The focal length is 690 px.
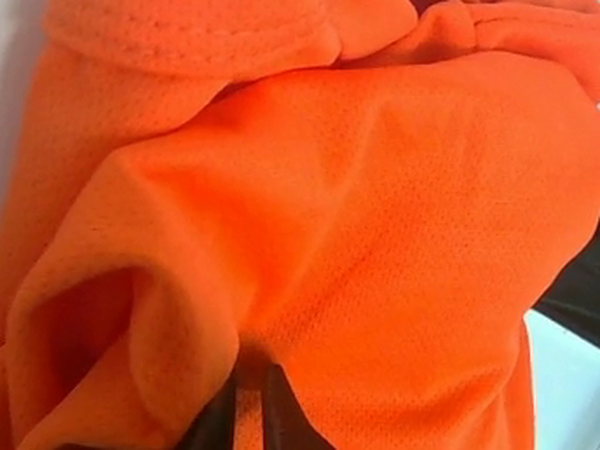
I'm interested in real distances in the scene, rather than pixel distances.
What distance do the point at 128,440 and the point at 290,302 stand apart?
4.9 cm

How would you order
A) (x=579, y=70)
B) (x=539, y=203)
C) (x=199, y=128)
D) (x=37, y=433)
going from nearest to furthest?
(x=37, y=433) < (x=199, y=128) < (x=539, y=203) < (x=579, y=70)

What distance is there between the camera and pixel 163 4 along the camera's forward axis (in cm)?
10.3

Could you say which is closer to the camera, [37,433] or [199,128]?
[37,433]

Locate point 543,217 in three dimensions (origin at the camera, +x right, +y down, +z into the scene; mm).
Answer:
(55, -1, 159)

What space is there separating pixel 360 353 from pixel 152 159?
64 mm

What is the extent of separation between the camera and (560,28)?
171 mm

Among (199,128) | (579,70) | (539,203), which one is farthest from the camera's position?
(579,70)

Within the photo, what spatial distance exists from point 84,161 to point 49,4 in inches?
0.91

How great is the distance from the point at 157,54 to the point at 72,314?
4.1cm

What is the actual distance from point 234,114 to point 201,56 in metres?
0.014

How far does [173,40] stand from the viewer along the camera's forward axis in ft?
0.343

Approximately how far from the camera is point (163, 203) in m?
0.103

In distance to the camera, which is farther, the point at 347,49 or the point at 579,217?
the point at 579,217

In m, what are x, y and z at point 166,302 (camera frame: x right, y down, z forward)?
(-0.019, 0.011, 0.098)

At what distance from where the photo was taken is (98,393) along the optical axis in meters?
0.096

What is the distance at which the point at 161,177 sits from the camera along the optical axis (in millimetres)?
107

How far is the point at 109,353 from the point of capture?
101 mm

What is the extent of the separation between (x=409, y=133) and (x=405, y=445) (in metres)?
0.072

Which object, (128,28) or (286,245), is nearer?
(128,28)

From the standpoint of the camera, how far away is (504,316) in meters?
0.162

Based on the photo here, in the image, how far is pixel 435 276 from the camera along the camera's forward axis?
0.148 metres

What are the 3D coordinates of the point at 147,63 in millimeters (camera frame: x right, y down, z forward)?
(-23, -24, 104)
